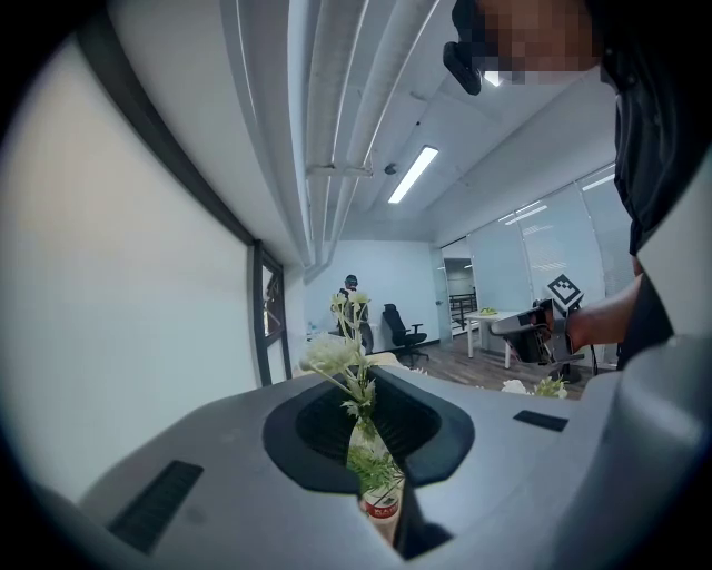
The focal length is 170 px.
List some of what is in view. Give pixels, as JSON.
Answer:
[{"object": "green stem", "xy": [362, 387]}]

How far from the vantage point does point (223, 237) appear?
0.86m

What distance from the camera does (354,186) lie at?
1103 millimetres

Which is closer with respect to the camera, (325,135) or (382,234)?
(325,135)

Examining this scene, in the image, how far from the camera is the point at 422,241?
369.6 cm

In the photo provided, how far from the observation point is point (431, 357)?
2.76 meters

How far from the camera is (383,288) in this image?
3.33m

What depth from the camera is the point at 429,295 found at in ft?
11.47

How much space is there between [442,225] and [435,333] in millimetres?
2416

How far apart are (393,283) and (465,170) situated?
2556 mm

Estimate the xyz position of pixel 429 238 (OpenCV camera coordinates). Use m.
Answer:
(1.714, -1.093, 3.747)

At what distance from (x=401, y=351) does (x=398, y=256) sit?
194.5 centimetres

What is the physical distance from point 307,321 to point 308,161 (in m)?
2.61

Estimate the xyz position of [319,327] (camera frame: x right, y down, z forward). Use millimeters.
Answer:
(-687, 783, 2958)

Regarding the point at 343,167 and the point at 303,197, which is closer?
the point at 343,167

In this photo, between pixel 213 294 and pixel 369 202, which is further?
pixel 369 202

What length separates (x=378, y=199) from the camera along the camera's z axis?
3133mm

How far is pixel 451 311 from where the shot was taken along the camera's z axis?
11.292 feet
